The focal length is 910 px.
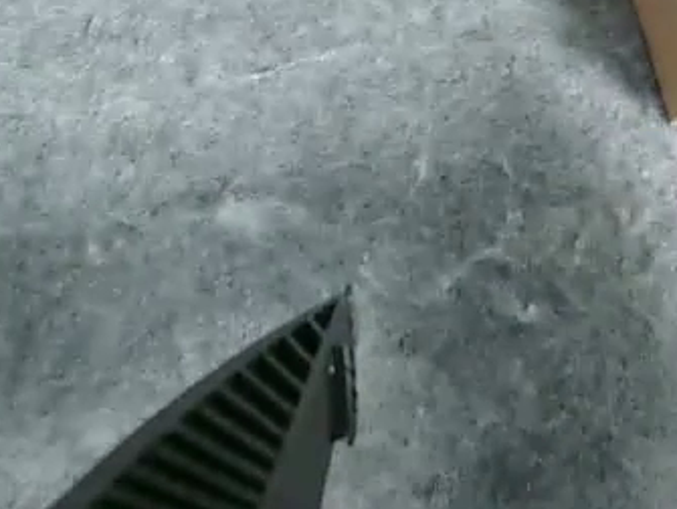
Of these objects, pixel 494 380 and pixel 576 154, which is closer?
pixel 494 380

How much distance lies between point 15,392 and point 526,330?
11.7 centimetres

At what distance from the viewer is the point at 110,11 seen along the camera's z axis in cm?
23.5

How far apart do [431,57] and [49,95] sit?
0.322 ft

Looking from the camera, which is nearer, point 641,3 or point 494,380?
point 494,380

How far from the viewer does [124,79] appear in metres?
0.230

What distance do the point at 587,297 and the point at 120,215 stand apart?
0.383ft

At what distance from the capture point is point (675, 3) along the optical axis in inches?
9.36

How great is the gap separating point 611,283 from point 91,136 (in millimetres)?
135

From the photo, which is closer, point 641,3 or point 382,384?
point 382,384

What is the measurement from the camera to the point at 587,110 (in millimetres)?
247

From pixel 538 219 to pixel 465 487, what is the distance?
7.0cm

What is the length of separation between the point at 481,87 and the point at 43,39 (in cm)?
11.3

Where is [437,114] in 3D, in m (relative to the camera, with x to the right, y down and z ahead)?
(0.026, -0.037, 0.240)

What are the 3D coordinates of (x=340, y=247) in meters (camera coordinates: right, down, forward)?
(0.001, -0.002, 0.224)

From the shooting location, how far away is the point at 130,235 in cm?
21.8

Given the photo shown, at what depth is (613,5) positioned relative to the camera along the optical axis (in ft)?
0.852

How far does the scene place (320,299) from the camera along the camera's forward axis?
22.0 cm

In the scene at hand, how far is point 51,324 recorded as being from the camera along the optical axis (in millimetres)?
210

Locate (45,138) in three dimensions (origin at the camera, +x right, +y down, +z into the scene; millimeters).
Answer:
(-69, -28, 223)

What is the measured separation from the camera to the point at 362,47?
24.2 centimetres
